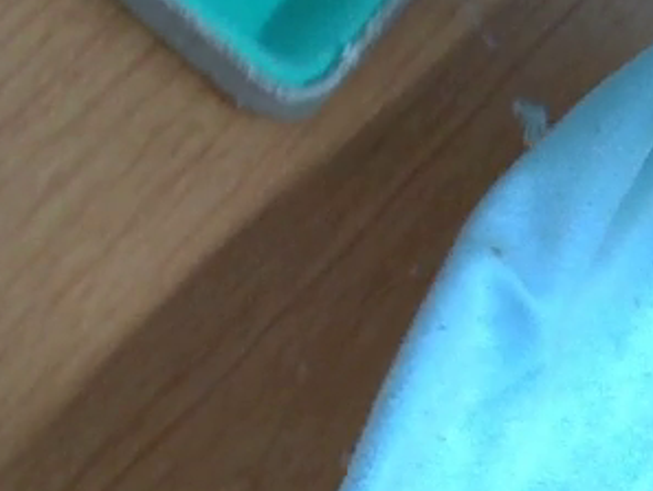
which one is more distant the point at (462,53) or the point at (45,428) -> the point at (462,53)
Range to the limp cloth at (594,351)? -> 5.3 inches
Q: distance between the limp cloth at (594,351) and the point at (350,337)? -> 1.5 inches
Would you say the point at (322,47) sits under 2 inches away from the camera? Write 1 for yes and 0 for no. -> 0
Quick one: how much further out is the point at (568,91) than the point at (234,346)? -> 1.0 inches
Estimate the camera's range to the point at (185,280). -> 5.1 inches
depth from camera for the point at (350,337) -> 5.3 inches
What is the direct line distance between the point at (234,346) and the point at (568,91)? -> 2.9 inches
